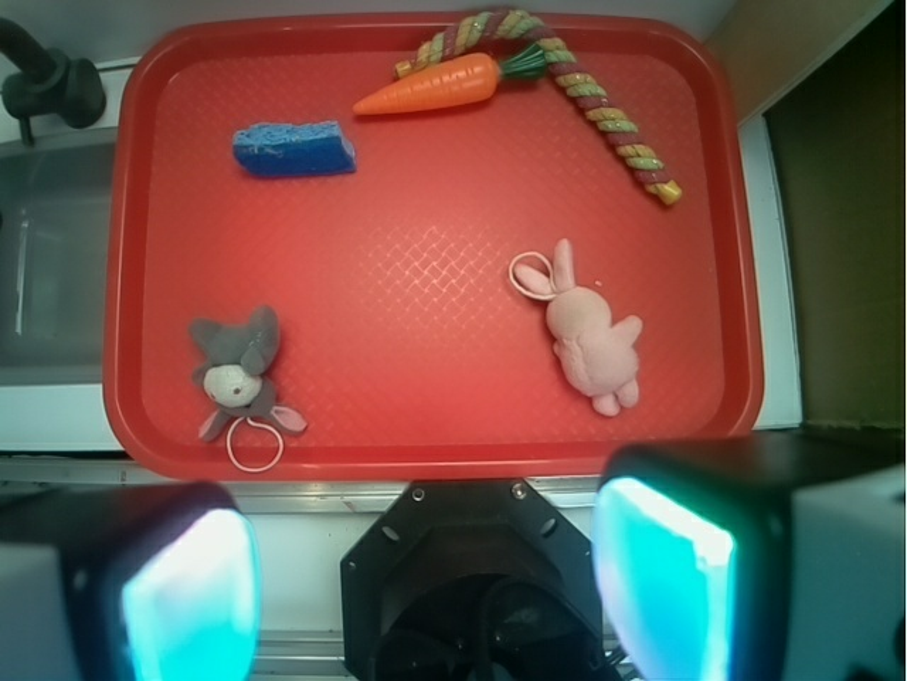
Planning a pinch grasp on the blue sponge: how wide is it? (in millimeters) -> 32 mm.
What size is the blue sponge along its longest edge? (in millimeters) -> 73 mm.
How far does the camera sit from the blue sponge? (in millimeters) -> 280 mm.
